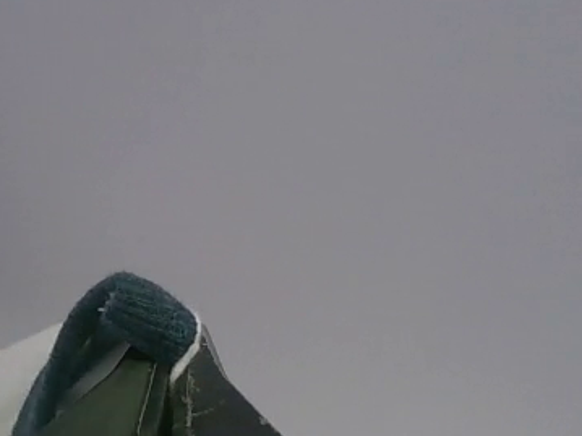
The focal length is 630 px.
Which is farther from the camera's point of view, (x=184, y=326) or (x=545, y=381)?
(x=545, y=381)

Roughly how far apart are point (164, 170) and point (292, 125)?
91 millimetres

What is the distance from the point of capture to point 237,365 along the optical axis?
53.7 cm

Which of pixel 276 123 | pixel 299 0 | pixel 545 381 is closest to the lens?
pixel 299 0

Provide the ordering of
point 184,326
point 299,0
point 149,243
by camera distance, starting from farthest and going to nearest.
point 149,243, point 299,0, point 184,326

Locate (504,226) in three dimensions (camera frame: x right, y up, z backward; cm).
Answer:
(14.0, -0.6, -43.7)

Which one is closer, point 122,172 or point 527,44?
point 527,44

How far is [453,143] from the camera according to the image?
402 mm

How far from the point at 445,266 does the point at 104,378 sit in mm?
381

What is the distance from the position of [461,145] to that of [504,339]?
0.580ft

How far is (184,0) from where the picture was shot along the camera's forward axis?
351mm

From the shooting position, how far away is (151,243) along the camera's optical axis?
456mm

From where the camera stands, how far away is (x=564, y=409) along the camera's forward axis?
54.9cm

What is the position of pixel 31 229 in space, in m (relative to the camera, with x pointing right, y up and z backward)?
(-0.194, -0.008, -0.454)

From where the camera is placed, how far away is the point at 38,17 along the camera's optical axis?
0.353 metres

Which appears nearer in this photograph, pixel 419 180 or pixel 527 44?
pixel 527 44

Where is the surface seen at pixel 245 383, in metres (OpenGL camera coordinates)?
(-0.040, -0.145, -0.551)

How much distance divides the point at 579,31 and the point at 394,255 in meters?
0.176

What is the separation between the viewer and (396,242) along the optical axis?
444mm

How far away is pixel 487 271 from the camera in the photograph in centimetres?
45.8

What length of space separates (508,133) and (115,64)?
0.240 meters

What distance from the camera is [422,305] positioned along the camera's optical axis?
48.0cm
